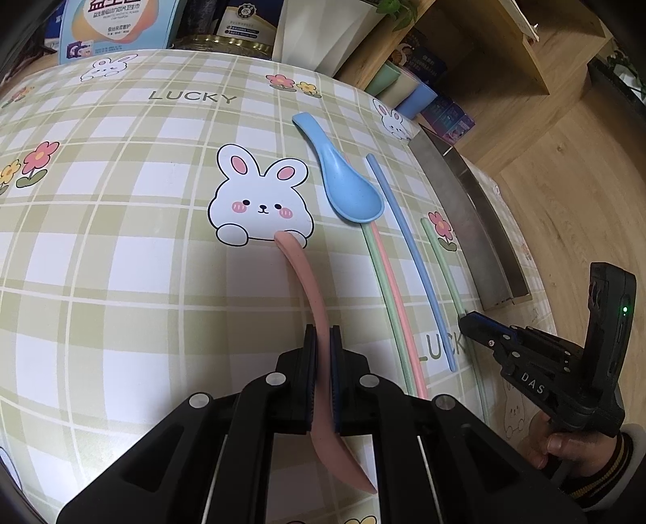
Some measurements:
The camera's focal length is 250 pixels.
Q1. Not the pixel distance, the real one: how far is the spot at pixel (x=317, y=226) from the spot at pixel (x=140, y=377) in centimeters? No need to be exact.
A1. 14

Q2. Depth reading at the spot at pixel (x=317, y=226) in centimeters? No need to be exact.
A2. 17

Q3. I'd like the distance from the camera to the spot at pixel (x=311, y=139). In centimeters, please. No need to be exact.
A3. 20

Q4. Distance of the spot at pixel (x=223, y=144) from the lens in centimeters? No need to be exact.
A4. 17

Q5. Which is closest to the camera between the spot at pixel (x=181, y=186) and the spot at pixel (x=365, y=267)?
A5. spot at pixel (x=181, y=186)

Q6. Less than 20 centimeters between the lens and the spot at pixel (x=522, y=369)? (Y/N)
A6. Y

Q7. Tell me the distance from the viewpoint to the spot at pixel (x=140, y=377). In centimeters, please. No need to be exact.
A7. 8

